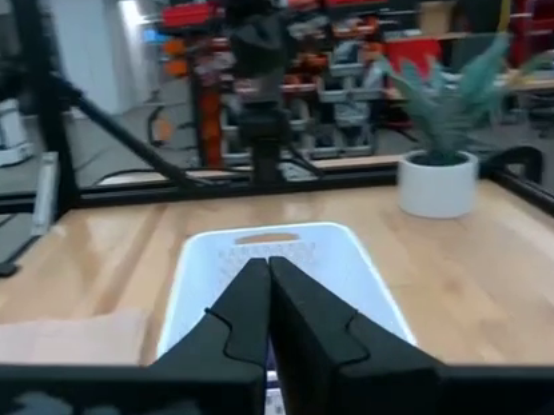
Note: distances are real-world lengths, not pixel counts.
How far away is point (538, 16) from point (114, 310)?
5574 millimetres

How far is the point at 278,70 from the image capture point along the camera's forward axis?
1.730 feet

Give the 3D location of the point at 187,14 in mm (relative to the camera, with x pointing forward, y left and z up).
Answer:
(2739, 585, 1263)

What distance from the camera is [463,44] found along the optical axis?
3.782 meters

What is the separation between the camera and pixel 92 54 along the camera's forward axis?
4908mm

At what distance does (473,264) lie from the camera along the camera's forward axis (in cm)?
51.7

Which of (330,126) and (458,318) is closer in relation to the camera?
(458,318)

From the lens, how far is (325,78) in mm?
2484

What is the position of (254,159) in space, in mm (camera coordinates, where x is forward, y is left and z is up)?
(750, 41, 83)

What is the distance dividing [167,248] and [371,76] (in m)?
2.166

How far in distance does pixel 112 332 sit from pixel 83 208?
434mm

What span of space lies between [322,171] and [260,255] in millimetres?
434

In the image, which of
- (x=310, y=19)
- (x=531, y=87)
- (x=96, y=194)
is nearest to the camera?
(x=310, y=19)

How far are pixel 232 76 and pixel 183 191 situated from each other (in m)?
0.294

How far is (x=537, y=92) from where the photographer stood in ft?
8.527

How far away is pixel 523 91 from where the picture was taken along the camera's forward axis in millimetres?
2580

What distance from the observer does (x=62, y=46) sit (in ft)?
15.853

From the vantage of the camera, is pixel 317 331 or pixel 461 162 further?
pixel 461 162

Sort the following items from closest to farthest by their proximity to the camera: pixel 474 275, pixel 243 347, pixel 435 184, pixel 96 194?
pixel 243 347 → pixel 474 275 → pixel 435 184 → pixel 96 194

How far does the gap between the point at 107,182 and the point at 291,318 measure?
888mm

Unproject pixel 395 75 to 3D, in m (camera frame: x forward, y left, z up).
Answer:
(0.625, -0.164, 0.186)

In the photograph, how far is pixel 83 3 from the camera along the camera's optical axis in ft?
15.554

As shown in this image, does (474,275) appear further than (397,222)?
No
